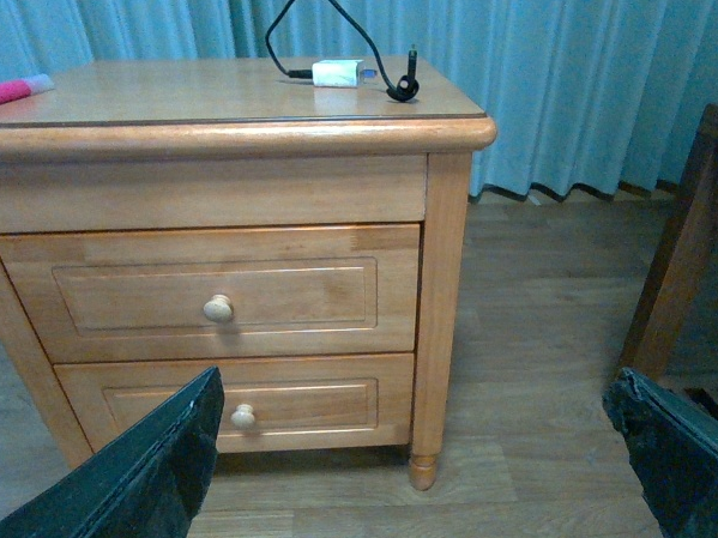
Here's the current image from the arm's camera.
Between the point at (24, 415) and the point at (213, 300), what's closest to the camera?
The point at (213, 300)

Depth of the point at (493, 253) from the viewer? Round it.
119 cm

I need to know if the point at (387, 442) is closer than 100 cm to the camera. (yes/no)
Yes

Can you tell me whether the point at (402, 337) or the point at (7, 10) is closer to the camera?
The point at (402, 337)

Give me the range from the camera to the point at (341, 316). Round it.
47 cm

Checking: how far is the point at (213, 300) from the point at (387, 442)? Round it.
28 cm

